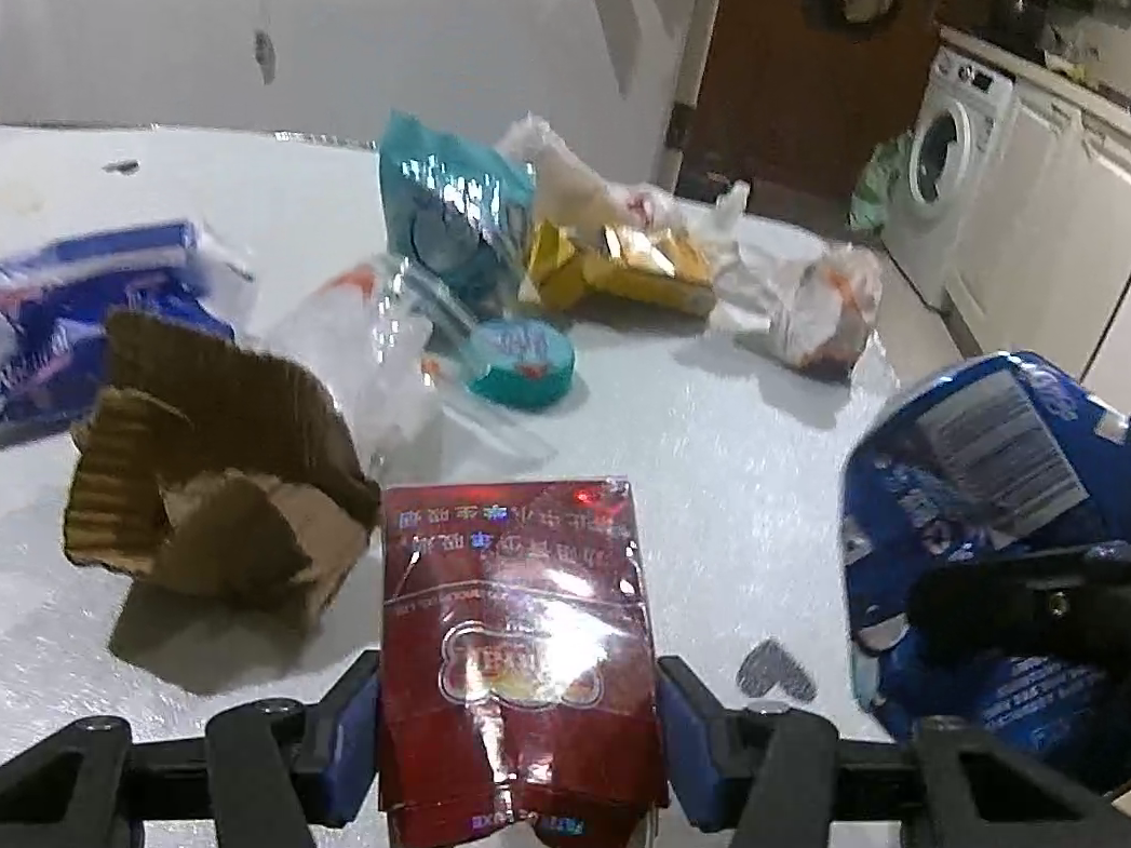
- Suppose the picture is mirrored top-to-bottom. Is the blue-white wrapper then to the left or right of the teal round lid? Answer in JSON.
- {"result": "left"}
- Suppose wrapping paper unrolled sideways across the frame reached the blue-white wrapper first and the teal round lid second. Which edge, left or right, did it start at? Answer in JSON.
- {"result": "left"}
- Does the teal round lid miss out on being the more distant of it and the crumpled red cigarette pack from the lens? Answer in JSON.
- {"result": "no"}
